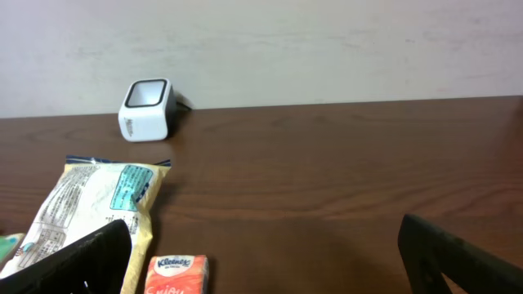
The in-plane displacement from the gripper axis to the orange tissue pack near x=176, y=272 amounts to 7 cm to the left and 12 cm down.
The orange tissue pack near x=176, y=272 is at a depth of 23 cm.
